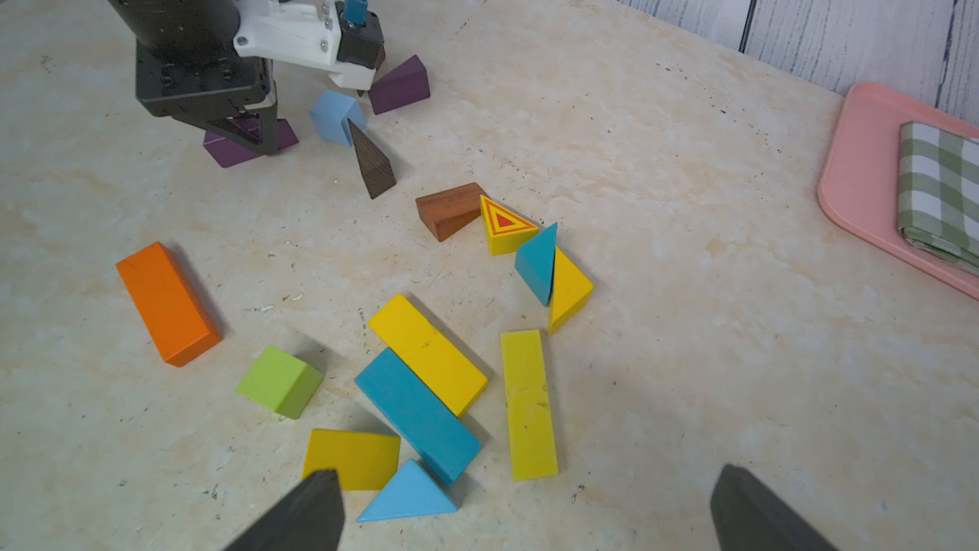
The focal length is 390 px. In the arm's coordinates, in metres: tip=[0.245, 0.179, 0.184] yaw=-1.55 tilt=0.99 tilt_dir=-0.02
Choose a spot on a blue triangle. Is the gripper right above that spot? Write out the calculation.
Blue triangle: at (407, 495)
Spot straight below the gripper: (514, 489)
Gap right in the image ≈ -0.059 m
Gap up in the image ≈ -0.004 m
Image right, in the arm's axes = (cos(yaw), sin(yaw)) = (cos(-1.55), sin(-1.55)) = (0.021, -1.000)
Image up, in the arm's axes = (-sin(yaw), cos(yaw)) = (1.000, 0.021)
Move = gap right × image right + gap up × image up = -0.059 × (0.021, -1.000) + (-0.004) × (1.000, 0.021) = (-0.005, 0.059) m
Target = tip + move = (0.245, 0.179) + (-0.005, 0.059) = (0.240, 0.238) m
Distance to move = √((-0.005)² + 0.059²) = 0.059 m
Lined up (within 0.02 m)? 0.059 ≥ 0.02, so no
